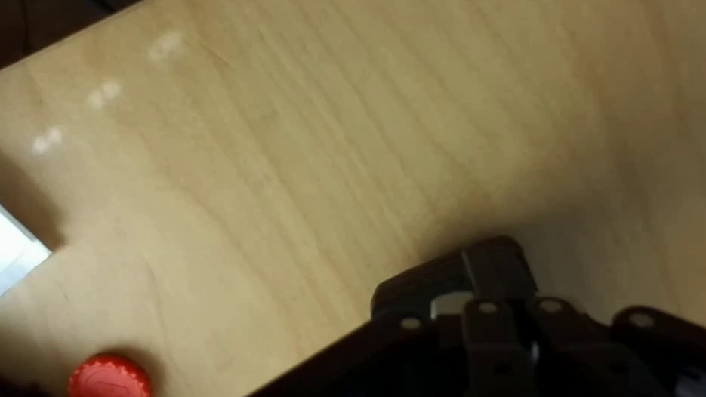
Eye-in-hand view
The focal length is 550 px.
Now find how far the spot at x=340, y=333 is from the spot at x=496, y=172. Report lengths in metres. 0.085 m.
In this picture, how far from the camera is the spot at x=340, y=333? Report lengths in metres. 0.212 m.
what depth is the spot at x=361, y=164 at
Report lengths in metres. 0.191 m.
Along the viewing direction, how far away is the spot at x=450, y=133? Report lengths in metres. 0.185 m.
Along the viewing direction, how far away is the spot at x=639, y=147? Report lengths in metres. 0.180 m.
